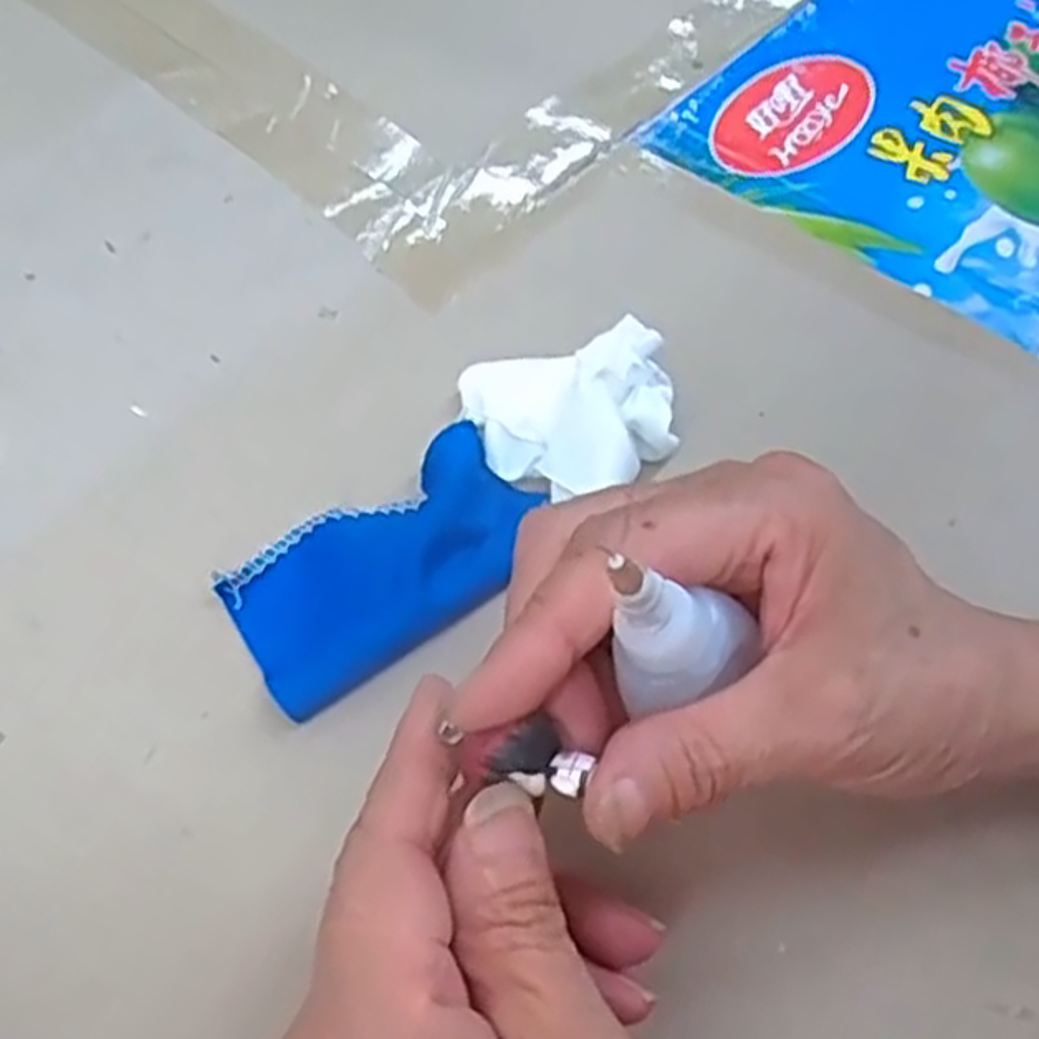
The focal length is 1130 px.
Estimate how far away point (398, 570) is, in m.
0.32
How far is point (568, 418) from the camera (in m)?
0.34
